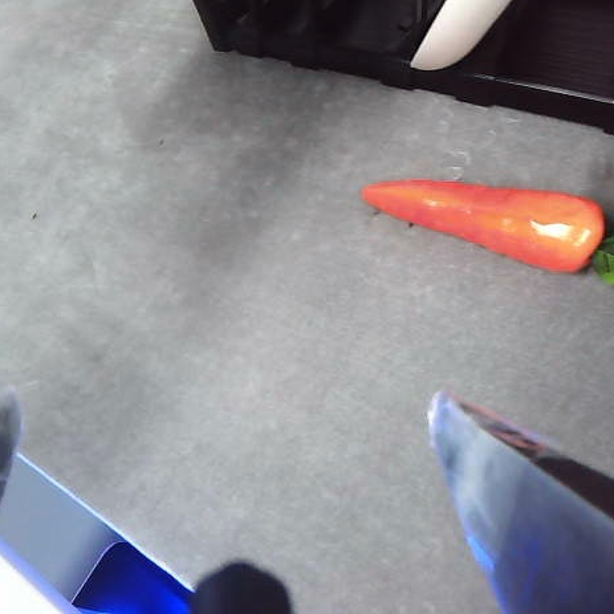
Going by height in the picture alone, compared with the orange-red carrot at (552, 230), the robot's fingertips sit lower.
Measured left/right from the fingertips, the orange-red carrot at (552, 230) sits 17.0 cm to the right.
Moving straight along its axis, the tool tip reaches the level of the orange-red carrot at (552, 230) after 19.3 cm.
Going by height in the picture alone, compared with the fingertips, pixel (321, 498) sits lower.
